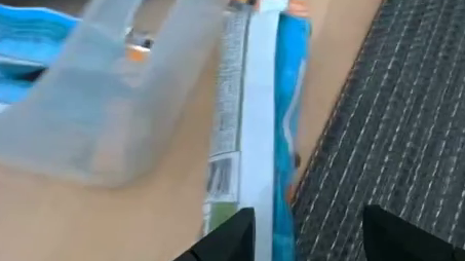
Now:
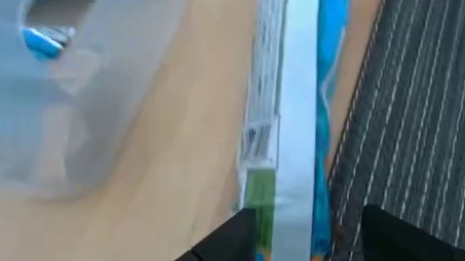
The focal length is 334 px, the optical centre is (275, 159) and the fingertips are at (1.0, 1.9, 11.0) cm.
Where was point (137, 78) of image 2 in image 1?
[183, 78]
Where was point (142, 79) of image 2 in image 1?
[187, 81]
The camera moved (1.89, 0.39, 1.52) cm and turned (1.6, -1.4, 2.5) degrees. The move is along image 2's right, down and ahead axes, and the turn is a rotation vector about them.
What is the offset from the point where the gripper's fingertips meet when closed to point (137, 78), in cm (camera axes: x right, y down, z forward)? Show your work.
In image 1: (183, 78)
Lens distortion: small
Without the rotation = (183, 78) rotated by (-1.6, 1.4, -2.5) degrees = (189, 92)
Shift in x = 189 - 137 = 52 px
Pixels from centre = 189 - 275 = -86 px
Depth = (focal length * move right - pixels from centre * move ahead) / shift = (334 * 1.89 - (-86) * 1.52) / 52 = (631.26 - (-130.72)) / 52 = 761.98 / 52 = 14.7 cm
Right of the camera = (x - centre x) * depth / focal length = (137 - 275) * 14.7 / 334 = -6.1 cm
Down from the camera = (y - centre y) * depth / focal length = (78 - 159) * 14.7 / 334 = -3.6 cm
Offset = (right, down, depth) - fingertips = (-6.1, -3.6, 14.7) - (1.0, 1.9, 11.0) = (-7.1, -5.5, 3.7) cm
Between the fingers? no
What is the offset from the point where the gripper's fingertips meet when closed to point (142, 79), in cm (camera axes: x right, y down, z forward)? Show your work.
In image 1: (187, 81)
Lens distortion: small
Without the rotation = (187, 81) rotated by (-1.6, 1.4, -2.5) degrees = (193, 95)
Shift in x = 193 - 142 = 51 px
Pixels from centre = 193 - 275 = -82 px
Depth = (focal length * move right - pixels from centre * move ahead) / shift = (334 * 1.89 - (-82) * 1.52) / 51 = (631.26 - (-124.64)) / 51 = 755.9 / 51 = 14.8 cm
Right of the camera = (x - centre x) * depth / focal length = (142 - 275) * 14.8 / 334 = -5.9 cm
Down from the camera = (y - centre y) * depth / focal length = (79 - 159) * 14.8 / 334 = -3.5 cm
Offset = (right, down, depth) - fingertips = (-5.9, -3.5, 14.8) - (1.0, 1.9, 11.0) = (-6.9, -5.4, 3.8) cm
Between the fingers? no
